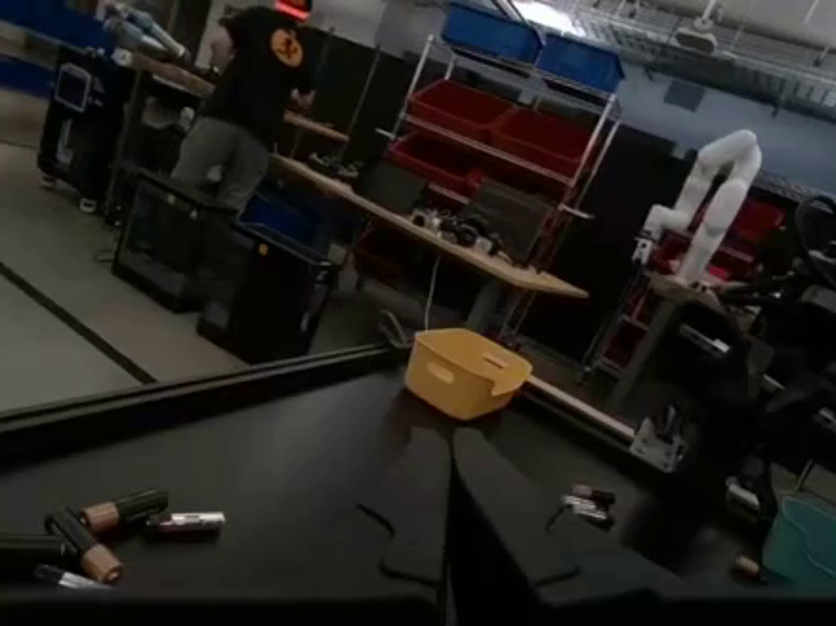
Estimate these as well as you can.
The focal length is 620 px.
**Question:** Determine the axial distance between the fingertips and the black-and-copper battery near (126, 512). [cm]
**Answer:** 18.2 centimetres

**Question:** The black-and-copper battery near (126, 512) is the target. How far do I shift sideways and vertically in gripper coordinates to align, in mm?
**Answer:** Left by 145 millimetres; down by 138 millimetres

